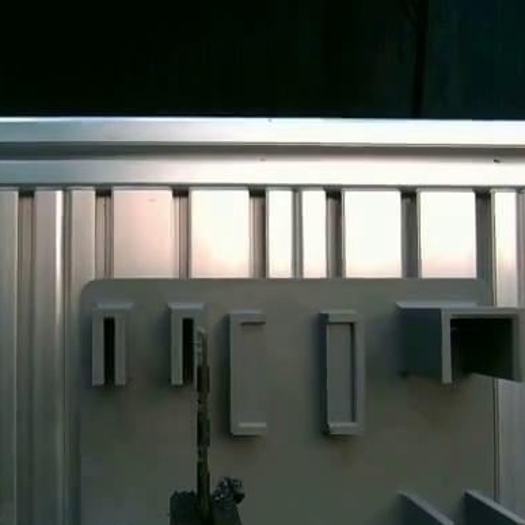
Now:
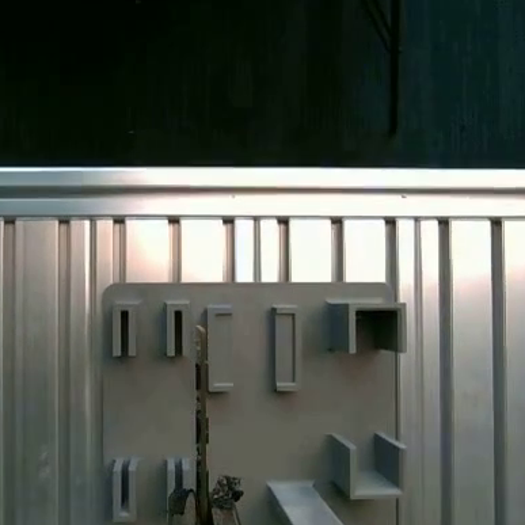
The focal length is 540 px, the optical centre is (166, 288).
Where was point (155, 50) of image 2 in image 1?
[156, 29]
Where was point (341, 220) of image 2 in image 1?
[414, 192]
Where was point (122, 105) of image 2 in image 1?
[120, 89]
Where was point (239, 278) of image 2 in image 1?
[272, 273]
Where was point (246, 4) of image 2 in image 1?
out of view
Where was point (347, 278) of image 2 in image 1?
[425, 273]
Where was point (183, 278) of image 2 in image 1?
[194, 273]
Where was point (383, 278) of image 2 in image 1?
[474, 274]
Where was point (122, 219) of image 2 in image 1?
[109, 189]
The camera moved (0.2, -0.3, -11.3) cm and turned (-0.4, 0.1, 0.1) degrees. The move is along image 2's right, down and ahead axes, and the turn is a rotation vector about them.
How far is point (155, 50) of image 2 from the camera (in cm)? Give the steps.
Same point in image 1: (156, 29)
Lens distortion: small
With the camera's turn undone = (156, 29) rotated by (0.4, -0.1, -0.1) degrees = (155, 24)
Shift in y = 24 − 50 = -26 px
Pixels from centre = 24 − 288 = -264 px
Depth = (focal length × move down − pixels from centre × move ahead) / shift = (540 × (-0.3) − (-264) × (-11.3)) / (-26) = (-162 − 2983.2) / (-26) = -3145.2 / (-26) = 121.0 cm
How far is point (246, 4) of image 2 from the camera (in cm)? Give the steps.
Same point in image 1: out of view, so can't triangulate
Depth by eye ≈ 120.0 cm
